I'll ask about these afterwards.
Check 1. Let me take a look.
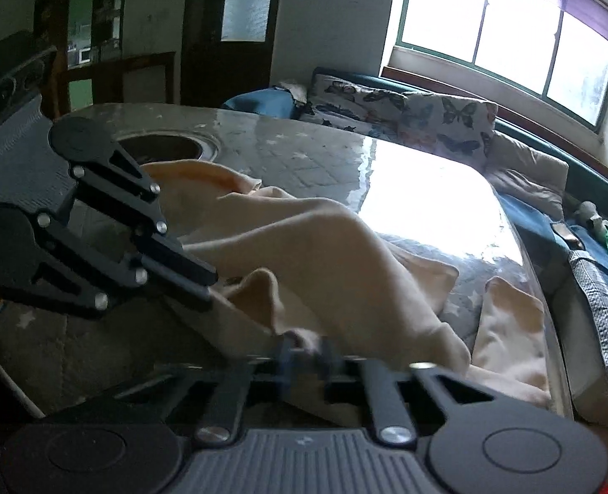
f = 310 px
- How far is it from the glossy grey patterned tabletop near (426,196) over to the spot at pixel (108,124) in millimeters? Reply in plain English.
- They're about 697mm apart.
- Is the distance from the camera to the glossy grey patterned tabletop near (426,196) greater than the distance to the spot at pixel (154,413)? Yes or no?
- Yes.
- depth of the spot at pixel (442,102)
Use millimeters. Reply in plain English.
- That's 1565mm.
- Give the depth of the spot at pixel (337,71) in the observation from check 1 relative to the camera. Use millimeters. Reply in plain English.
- 1847mm.
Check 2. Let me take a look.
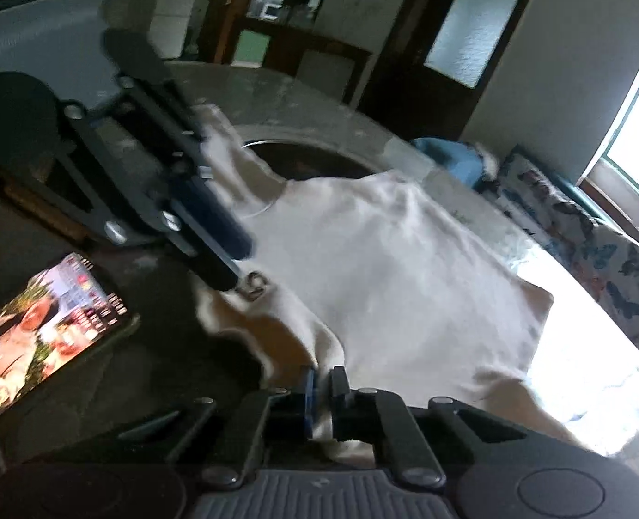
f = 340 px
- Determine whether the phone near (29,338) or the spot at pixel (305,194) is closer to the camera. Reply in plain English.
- That would be the phone near (29,338).
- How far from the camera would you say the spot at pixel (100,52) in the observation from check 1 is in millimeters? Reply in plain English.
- It's about 1911mm away.
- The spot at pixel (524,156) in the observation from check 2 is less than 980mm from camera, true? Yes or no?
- No.
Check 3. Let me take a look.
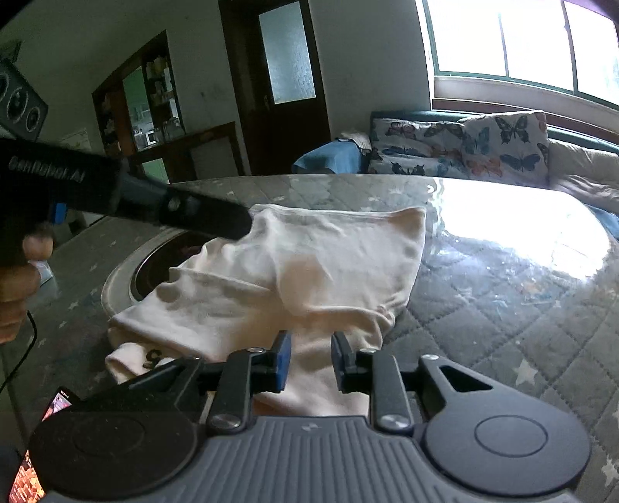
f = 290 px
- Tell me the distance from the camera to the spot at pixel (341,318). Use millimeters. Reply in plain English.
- Maybe 206mm.
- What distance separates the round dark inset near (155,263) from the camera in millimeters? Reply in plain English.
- The depth is 397mm.
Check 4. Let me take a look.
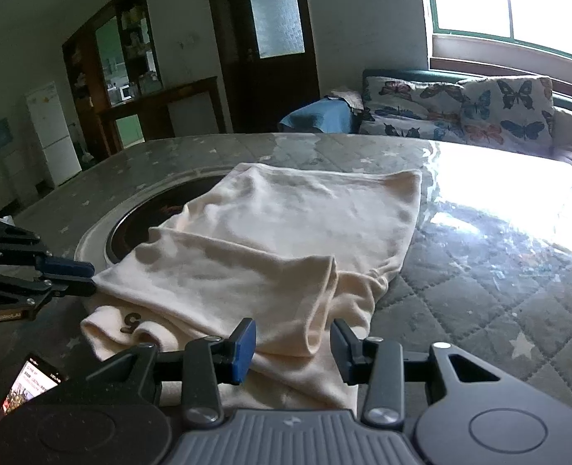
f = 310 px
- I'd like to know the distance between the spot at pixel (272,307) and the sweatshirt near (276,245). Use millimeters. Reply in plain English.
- 96mm or so.
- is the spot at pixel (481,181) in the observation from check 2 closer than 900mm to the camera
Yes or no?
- No.
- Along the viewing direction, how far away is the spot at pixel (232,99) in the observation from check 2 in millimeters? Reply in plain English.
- Around 536mm.
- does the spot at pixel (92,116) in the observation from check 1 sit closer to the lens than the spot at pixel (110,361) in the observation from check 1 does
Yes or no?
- No.
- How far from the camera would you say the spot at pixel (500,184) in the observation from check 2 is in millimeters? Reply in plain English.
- Close to 1594mm.
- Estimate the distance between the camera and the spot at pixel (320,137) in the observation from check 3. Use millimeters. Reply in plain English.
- About 2244mm.
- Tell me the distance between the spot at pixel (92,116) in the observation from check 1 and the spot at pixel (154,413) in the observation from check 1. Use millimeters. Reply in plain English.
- roughly 928mm
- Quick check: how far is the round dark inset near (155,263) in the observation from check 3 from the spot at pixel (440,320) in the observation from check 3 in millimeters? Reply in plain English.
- Close to 392mm.
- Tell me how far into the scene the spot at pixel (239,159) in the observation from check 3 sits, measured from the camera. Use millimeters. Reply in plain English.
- It's 2561mm away.
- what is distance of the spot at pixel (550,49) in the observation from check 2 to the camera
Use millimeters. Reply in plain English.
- 1388mm from the camera.
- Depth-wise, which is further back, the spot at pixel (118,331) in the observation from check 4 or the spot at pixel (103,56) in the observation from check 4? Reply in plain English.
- The spot at pixel (103,56) in the observation from check 4 is the more distant one.
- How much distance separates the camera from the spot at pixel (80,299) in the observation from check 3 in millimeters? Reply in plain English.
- Close to 334mm.
